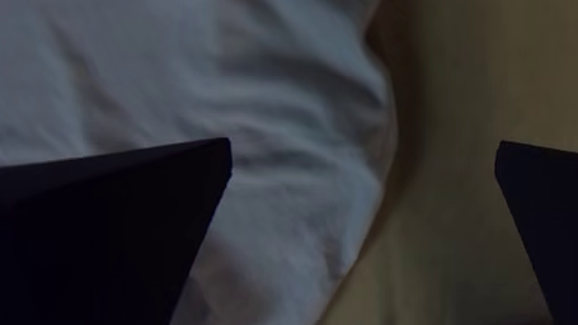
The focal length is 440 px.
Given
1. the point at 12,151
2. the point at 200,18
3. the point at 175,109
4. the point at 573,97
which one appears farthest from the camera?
the point at 12,151

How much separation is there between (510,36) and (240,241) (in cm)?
18.8

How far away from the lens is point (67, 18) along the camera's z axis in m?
0.242

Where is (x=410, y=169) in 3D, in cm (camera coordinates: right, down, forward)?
(6.2, 0.5, 22.0)

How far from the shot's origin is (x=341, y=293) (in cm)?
26.2

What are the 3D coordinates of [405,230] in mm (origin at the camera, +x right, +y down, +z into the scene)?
(62, 39, 234)

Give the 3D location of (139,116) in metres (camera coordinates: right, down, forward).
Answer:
(-0.089, -0.023, 0.249)

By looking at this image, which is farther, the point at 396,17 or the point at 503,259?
the point at 503,259

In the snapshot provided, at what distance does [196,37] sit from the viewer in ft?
0.728

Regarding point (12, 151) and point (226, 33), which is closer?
point (226, 33)

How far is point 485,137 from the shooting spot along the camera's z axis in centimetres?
20.4

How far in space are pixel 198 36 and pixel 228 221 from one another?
10.7 centimetres

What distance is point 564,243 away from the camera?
0.075 metres

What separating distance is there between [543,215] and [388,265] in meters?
0.169

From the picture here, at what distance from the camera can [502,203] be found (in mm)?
215

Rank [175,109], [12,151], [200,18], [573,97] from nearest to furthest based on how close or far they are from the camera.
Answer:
[573,97]
[200,18]
[175,109]
[12,151]

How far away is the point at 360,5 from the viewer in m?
0.194

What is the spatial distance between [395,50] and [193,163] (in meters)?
0.137

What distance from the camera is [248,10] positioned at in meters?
0.209

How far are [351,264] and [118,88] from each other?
16.9cm

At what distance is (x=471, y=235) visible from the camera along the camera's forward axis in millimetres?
226

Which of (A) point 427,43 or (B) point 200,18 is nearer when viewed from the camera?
(A) point 427,43

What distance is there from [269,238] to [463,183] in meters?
0.112
